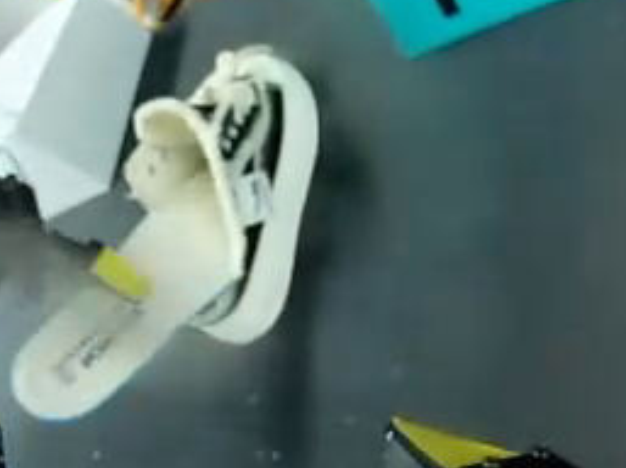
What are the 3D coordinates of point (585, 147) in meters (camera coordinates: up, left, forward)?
(0.055, -0.181, 0.300)

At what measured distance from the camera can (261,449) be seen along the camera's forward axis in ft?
1.065

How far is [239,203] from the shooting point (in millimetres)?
351

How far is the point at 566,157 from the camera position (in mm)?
305

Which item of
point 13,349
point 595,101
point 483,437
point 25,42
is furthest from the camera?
point 25,42

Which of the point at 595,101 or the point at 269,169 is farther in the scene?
the point at 269,169

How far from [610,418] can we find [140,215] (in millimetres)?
466

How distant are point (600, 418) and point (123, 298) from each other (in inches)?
11.64

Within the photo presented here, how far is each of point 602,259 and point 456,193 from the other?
0.110 metres

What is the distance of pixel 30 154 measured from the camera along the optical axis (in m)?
0.513

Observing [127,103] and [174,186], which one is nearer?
[174,186]

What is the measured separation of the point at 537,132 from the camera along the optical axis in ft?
1.061

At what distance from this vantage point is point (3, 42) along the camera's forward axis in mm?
1634

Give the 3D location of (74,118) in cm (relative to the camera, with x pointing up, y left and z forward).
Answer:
(14.1, 27.8, 55.3)

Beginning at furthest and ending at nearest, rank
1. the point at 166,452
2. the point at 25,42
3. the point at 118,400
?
the point at 25,42, the point at 118,400, the point at 166,452

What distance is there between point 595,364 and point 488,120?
0.182 metres

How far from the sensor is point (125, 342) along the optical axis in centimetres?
28.9

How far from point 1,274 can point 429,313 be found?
0.286m

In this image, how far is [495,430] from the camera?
0.258 metres

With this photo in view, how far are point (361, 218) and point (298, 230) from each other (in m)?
0.054

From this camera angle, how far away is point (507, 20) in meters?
0.375

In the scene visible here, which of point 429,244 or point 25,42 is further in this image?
point 25,42

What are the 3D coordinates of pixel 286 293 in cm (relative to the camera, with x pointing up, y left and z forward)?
(-4.3, 1.9, 37.5)
